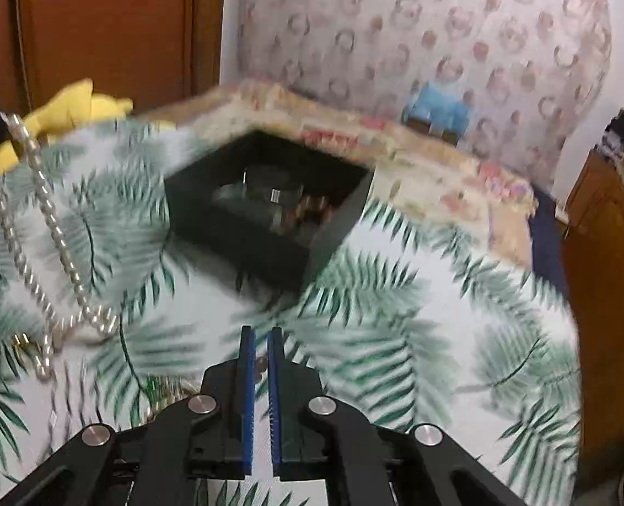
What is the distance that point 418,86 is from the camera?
178.4 cm

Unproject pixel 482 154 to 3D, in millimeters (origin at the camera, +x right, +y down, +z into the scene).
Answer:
(1051, -582, 1816)

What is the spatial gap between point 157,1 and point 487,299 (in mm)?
1323

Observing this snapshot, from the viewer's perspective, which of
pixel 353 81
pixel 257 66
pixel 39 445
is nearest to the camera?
pixel 39 445

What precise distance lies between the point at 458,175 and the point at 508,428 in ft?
3.630

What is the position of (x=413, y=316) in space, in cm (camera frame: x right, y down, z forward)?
(8.0, 4.9, 25.3)

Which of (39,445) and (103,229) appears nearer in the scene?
(39,445)

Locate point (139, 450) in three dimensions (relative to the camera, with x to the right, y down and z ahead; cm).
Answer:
(-3.8, 4.7, 6.2)

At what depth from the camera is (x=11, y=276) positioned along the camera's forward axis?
20.3 centimetres

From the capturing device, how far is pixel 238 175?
0.323 meters

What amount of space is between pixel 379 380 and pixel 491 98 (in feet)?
6.541

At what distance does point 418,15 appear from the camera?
4.973ft

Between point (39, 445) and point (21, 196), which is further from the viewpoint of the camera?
point (21, 196)

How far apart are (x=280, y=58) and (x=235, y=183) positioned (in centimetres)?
206.4

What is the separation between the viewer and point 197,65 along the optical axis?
125.5 cm

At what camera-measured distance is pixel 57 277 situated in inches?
8.49

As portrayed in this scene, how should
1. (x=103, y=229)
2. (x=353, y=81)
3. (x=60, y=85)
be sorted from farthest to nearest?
(x=353, y=81), (x=60, y=85), (x=103, y=229)

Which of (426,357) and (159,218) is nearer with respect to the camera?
(426,357)

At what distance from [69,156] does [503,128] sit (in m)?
2.057

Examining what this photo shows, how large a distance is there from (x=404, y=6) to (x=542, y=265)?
5.145 ft

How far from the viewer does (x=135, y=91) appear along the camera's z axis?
101.3cm

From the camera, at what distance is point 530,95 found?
149.4 centimetres

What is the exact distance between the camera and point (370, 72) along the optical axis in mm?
1835
